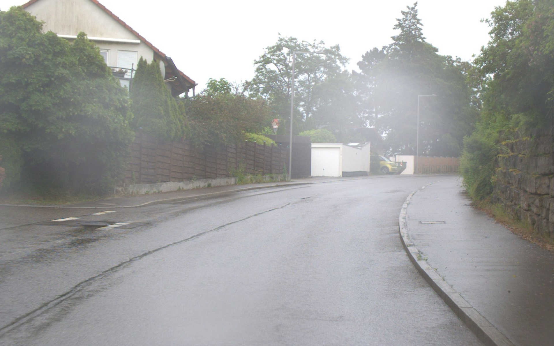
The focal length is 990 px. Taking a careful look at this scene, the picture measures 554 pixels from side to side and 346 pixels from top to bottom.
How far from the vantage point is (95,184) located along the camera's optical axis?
3098 centimetres

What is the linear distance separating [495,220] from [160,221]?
783cm

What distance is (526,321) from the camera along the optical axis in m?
9.03

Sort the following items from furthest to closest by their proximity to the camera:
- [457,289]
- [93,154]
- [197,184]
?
[197,184]
[93,154]
[457,289]

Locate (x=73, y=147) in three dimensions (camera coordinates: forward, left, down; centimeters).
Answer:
(2824, 577, -62)

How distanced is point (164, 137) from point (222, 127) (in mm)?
7101

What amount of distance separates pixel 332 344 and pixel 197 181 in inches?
1273

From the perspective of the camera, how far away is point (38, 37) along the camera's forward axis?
26856mm

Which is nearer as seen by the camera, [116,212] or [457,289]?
[457,289]

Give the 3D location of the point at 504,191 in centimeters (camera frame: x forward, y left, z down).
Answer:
(2682, -621, 58)

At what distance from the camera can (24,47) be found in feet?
85.9

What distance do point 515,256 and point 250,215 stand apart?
11452 mm

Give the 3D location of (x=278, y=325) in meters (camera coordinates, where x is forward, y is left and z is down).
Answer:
(9.18, -0.03, 1.44)

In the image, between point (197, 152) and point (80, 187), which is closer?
point (80, 187)

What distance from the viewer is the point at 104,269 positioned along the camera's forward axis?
1325 cm

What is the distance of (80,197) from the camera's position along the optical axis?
29.5 meters

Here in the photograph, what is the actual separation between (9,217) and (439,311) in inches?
555

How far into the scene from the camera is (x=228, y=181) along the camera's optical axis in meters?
45.7

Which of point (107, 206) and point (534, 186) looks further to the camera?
point (107, 206)

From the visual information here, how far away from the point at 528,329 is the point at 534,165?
11768mm

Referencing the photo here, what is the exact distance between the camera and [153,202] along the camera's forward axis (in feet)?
96.4

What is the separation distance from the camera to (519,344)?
7.82 m

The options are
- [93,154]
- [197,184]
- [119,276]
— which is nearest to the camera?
[119,276]
